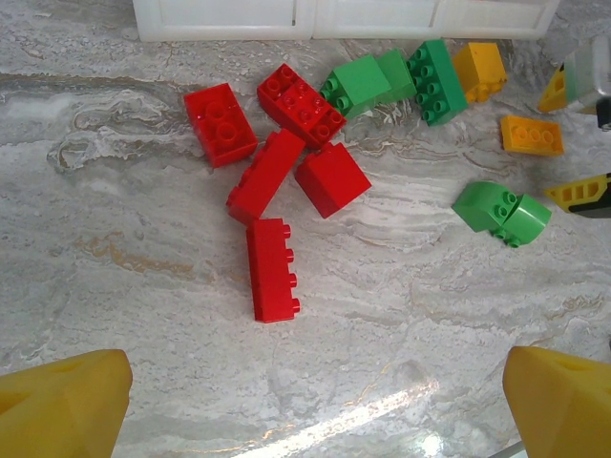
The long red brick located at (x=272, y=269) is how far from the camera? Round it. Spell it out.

Twenty-three centimetres.

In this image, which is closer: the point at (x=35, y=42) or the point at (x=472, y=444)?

The point at (x=35, y=42).

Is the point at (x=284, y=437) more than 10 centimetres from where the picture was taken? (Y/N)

Y.

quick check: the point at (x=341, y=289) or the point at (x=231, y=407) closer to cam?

The point at (x=231, y=407).

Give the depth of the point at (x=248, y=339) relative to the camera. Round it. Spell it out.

Twenty-five centimetres.

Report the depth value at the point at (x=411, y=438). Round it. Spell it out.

Twenty-seven centimetres.

